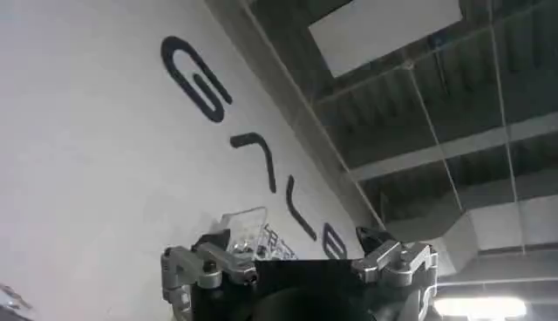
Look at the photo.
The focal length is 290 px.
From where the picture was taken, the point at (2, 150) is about 976mm away.
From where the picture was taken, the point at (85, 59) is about 1275mm away.
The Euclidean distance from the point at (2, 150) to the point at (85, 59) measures 521mm.
